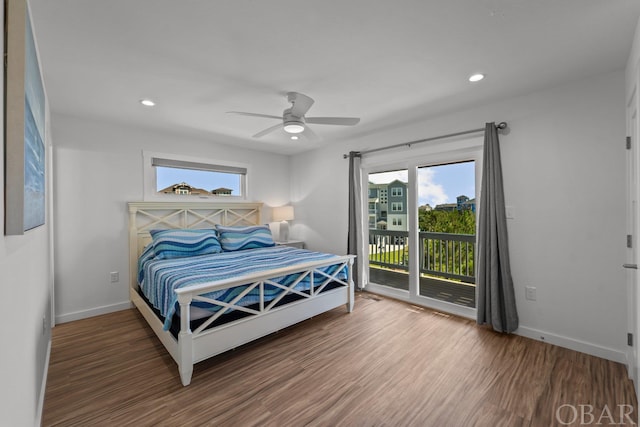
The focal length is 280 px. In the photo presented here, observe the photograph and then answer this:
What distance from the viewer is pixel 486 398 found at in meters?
1.89

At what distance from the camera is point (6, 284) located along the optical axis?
3.11 feet

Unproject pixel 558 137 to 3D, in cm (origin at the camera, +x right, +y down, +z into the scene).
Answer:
(219, -70, 256)

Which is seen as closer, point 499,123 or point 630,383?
point 630,383

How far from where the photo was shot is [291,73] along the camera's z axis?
7.48ft

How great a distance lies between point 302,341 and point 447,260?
7.08 feet

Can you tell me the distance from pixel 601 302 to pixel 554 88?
1.94m

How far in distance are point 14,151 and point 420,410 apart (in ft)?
7.76

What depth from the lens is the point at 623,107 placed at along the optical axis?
7.43 feet

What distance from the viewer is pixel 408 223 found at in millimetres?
3764

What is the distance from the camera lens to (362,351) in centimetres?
250

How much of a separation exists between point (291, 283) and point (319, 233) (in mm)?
2110

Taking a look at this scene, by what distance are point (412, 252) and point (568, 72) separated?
2344 mm

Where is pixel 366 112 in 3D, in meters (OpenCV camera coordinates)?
(0.53, -1.16, 3.19)

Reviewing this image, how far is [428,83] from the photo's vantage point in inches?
98.3

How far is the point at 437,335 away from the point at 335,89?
8.53ft

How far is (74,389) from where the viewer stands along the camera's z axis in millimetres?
2014

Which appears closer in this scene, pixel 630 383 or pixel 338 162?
pixel 630 383

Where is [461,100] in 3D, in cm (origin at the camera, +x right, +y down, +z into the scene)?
(146, -117, 287)

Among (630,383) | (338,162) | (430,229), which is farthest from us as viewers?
(338,162)

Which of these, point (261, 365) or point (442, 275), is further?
point (442, 275)

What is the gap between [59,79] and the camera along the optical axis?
2.35 meters

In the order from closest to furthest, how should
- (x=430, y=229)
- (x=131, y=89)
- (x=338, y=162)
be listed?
1. (x=131, y=89)
2. (x=430, y=229)
3. (x=338, y=162)
